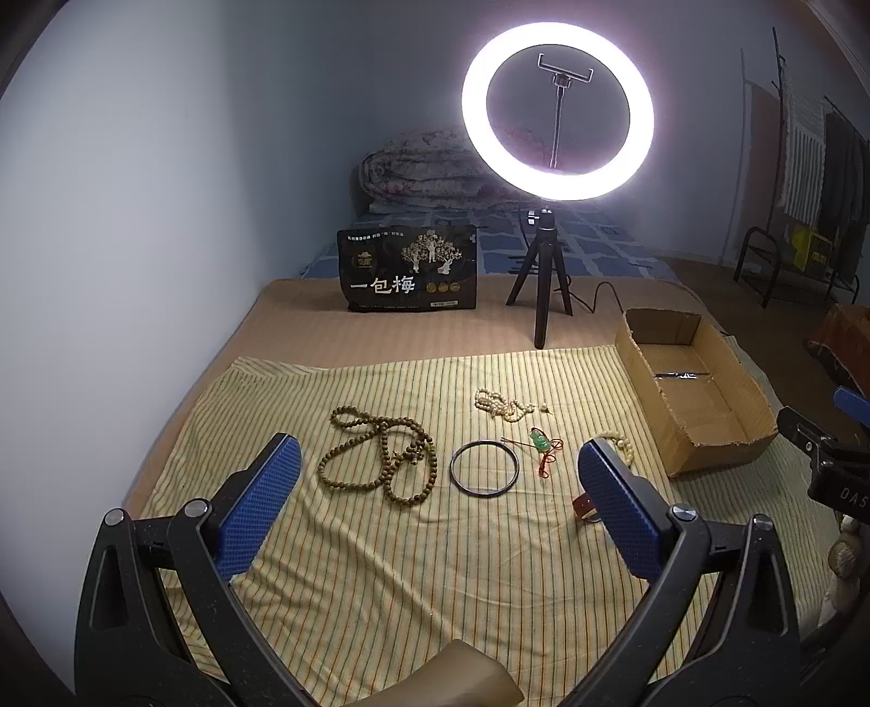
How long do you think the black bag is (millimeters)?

235 mm

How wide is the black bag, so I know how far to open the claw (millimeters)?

148 mm

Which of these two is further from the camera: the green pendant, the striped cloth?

the green pendant

